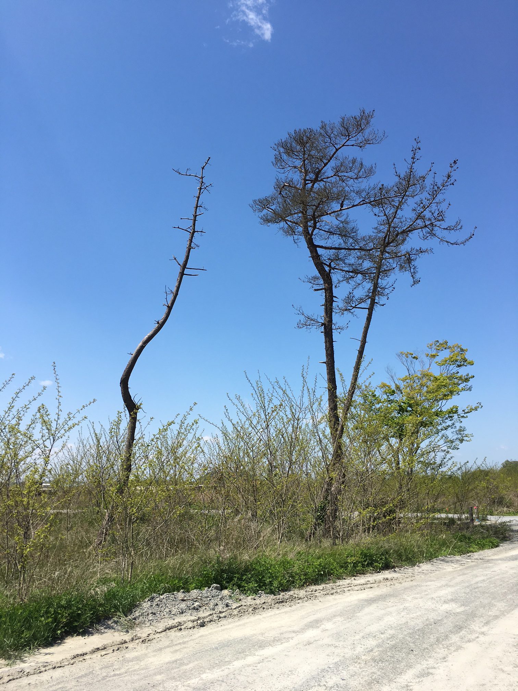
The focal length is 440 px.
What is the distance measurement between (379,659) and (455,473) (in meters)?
11.5

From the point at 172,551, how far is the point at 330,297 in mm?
8134

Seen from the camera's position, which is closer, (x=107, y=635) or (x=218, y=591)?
(x=107, y=635)

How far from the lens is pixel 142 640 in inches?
177

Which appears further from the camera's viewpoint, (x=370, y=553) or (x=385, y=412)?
(x=385, y=412)

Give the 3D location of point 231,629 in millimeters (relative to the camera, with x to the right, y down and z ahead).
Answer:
(-304, 3094, 4828)

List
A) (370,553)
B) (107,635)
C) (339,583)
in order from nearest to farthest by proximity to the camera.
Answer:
1. (107,635)
2. (339,583)
3. (370,553)

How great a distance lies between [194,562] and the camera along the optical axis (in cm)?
677

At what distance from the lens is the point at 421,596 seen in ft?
20.5

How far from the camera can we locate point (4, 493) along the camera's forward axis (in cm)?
554

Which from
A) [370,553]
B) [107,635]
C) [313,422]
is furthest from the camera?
[313,422]

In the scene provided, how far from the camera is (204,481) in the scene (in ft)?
27.9

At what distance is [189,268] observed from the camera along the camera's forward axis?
12156 mm

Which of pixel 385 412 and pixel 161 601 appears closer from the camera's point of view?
pixel 161 601

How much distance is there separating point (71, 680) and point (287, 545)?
5.12 meters

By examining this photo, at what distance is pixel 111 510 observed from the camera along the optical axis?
7289 millimetres

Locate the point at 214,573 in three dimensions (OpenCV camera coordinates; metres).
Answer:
(-0.64, 3.26, 6.33)

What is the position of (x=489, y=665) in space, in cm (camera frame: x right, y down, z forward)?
(203, 281, 389)

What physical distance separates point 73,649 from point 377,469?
716 centimetres

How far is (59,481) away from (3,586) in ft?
4.29

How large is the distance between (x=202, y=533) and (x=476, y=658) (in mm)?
5219

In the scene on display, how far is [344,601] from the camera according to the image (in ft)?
19.5

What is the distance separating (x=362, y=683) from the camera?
11.6 ft
